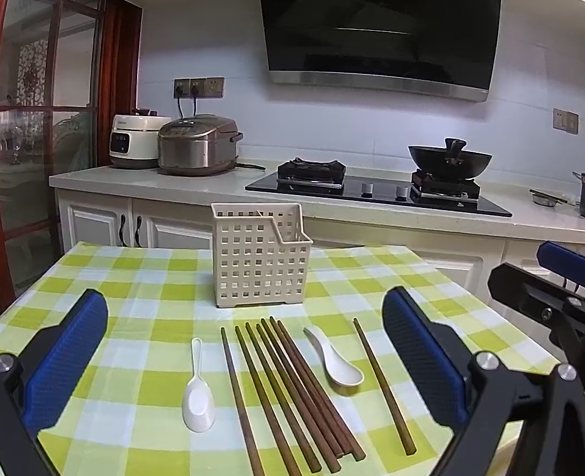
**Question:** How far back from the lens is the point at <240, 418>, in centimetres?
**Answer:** 29.6 centimetres from the camera.

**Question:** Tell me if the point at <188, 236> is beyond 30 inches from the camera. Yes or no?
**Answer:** Yes.

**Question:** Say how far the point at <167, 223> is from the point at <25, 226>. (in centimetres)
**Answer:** 70.9 centimetres or so.

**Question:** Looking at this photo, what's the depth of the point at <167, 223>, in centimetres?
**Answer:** It's 95.9 centimetres away.

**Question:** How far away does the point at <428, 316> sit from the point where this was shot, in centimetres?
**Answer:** Depth: 50.9 centimetres.

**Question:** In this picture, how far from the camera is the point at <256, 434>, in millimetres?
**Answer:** It's about 281 millimetres away.

